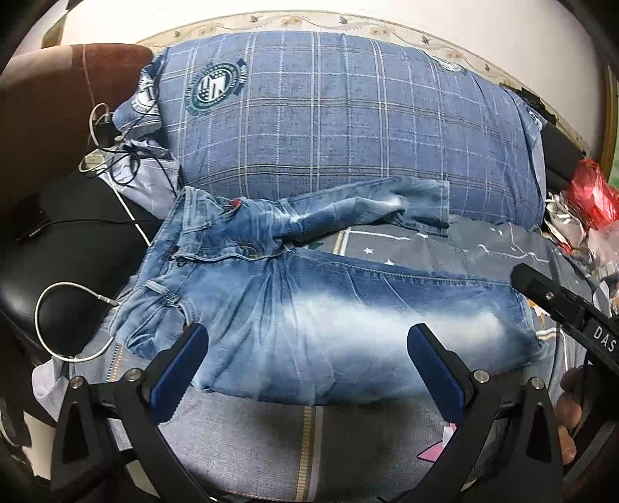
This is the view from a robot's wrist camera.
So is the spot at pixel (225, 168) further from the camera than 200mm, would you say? yes
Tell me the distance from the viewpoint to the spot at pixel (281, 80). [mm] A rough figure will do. 413
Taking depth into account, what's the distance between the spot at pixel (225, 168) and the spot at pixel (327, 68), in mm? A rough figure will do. 320
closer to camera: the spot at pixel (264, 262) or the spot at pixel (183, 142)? spot at pixel (264, 262)
